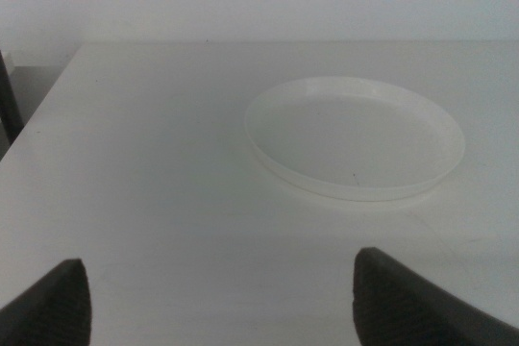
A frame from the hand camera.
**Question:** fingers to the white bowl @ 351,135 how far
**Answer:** 0.311m.

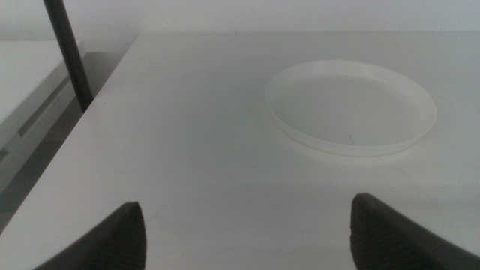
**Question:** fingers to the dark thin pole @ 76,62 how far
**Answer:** 0.357m.

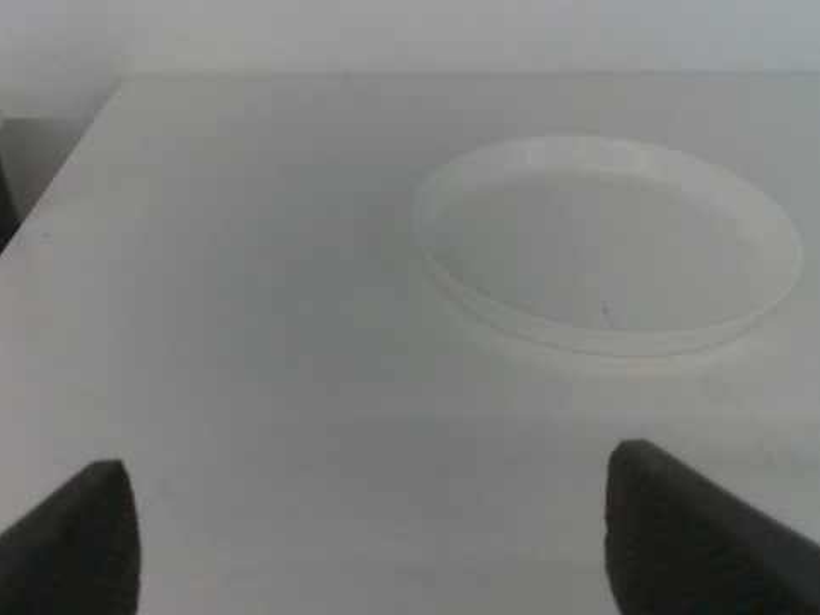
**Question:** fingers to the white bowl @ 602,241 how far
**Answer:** 0.313m.

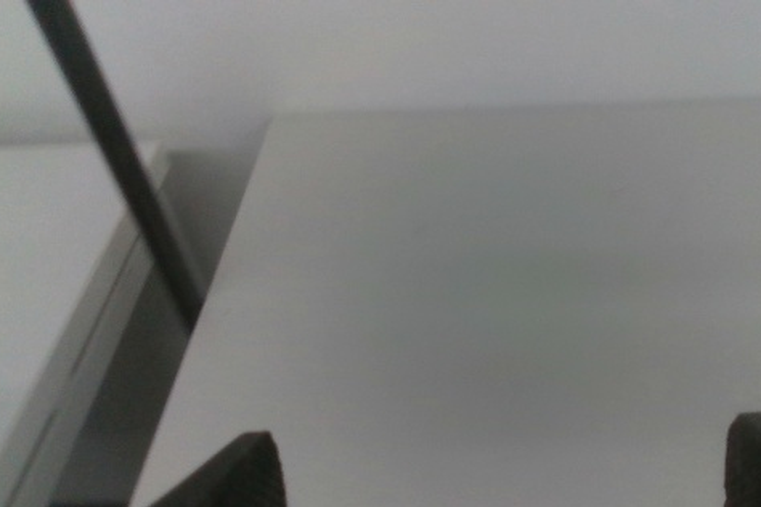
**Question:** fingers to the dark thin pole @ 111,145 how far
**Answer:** 0.351m.

